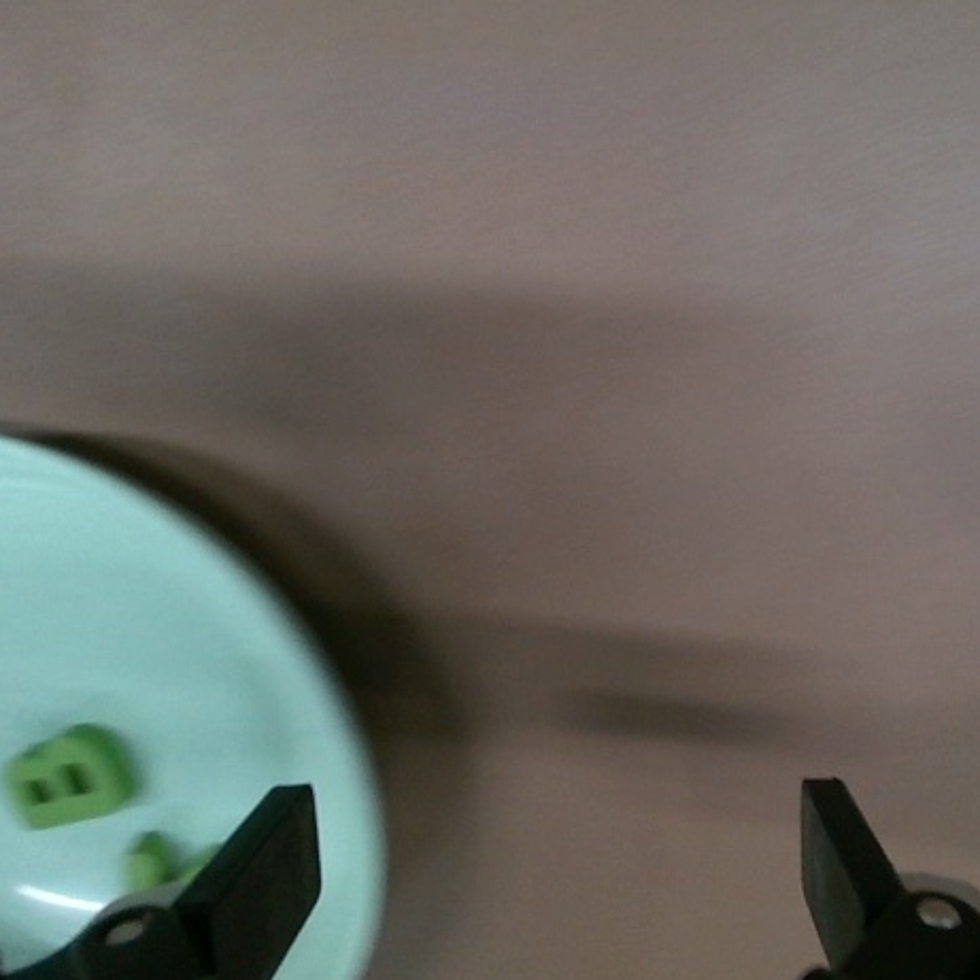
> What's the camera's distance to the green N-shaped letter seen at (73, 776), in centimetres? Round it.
22
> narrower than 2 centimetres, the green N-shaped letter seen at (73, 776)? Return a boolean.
False
